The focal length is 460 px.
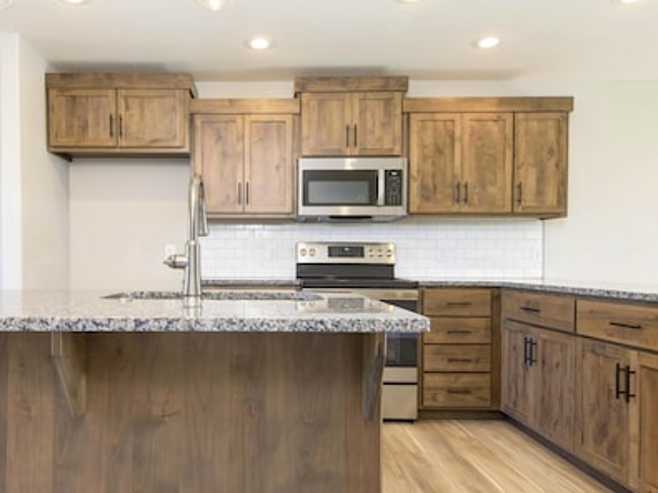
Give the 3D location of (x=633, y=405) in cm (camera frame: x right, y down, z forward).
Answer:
(130, 70, 217)

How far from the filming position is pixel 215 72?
345 cm

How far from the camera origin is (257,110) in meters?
3.36

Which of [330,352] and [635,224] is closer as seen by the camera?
[330,352]

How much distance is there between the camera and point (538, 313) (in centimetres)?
290

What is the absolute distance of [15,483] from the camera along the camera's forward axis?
3.63ft

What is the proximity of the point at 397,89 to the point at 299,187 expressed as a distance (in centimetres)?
98

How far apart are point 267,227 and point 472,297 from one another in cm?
159

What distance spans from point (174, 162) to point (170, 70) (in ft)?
2.19

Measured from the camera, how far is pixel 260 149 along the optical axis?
3.36 metres

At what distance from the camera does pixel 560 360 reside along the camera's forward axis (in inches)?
106

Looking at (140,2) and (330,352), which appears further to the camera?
(140,2)

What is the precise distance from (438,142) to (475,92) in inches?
27.0

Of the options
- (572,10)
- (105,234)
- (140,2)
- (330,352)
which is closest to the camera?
(330,352)

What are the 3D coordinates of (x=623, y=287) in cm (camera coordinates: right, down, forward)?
(143, 21, 252)

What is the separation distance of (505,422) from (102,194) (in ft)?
11.2

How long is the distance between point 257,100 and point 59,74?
140cm

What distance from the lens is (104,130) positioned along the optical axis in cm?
309

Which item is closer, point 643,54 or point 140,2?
point 140,2

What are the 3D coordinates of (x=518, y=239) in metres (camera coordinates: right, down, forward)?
(1.47, -0.05, 3.95)

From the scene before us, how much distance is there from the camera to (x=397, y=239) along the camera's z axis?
3819 mm

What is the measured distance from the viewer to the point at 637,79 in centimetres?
400

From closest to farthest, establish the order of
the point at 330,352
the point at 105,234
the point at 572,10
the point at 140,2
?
1. the point at 330,352
2. the point at 140,2
3. the point at 572,10
4. the point at 105,234
